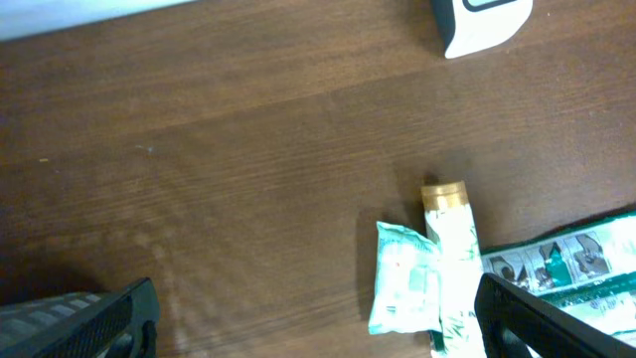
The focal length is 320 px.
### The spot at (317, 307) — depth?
15.2 inches.

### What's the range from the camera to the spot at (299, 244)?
15.4 inches.

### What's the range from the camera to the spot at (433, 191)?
14.1 inches.

